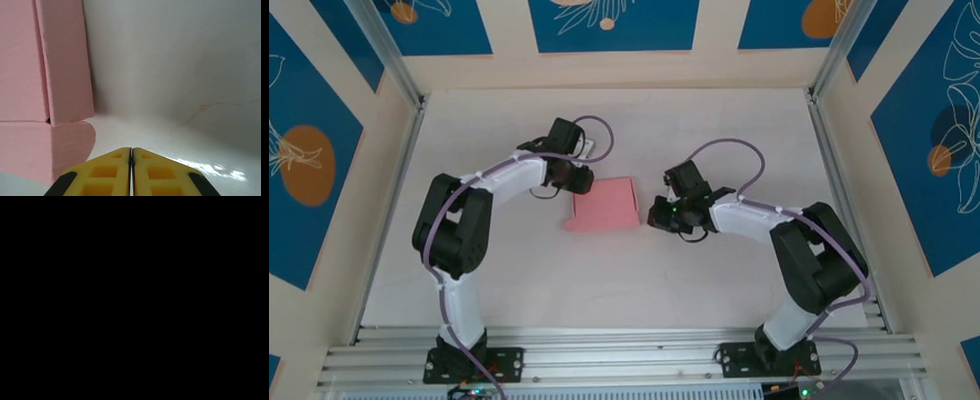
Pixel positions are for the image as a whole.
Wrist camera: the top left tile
The distance separating the paper box at pixel [24, 81] from the fingertips is 8.6 cm.
